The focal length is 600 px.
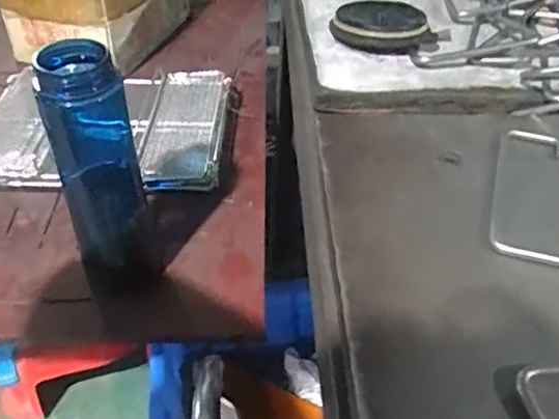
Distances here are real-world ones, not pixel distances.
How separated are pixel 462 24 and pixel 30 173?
0.504 metres

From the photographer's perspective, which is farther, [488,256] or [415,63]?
[415,63]

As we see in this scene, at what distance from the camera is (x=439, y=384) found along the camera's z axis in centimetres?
26.7

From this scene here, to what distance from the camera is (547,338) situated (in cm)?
28.9

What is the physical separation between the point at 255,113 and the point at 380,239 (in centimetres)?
59.2

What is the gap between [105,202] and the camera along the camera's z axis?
1.921 ft

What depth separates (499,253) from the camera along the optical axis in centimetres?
33.0

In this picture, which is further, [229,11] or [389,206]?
[229,11]

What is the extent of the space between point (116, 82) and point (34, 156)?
27.7 cm

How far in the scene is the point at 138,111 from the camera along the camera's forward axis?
2.542 ft

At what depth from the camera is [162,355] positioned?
2.917 ft

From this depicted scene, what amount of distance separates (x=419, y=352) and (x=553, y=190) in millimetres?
161

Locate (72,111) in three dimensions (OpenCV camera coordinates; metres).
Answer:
(-0.169, -0.080, 0.488)

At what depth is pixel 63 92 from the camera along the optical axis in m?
0.467

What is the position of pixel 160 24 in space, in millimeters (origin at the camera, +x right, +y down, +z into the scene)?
(-196, -304, 985)

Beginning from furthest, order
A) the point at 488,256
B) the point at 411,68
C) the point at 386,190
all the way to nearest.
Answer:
the point at 411,68 > the point at 386,190 > the point at 488,256

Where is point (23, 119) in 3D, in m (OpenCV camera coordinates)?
(-0.315, -0.110, 0.738)

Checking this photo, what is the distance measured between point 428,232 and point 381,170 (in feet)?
0.182

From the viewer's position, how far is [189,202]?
0.713 metres

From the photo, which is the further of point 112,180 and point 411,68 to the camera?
point 112,180

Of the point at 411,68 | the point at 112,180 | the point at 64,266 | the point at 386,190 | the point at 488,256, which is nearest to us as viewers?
the point at 488,256

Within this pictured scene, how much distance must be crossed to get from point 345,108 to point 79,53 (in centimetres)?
22.6

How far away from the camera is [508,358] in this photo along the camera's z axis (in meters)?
0.280
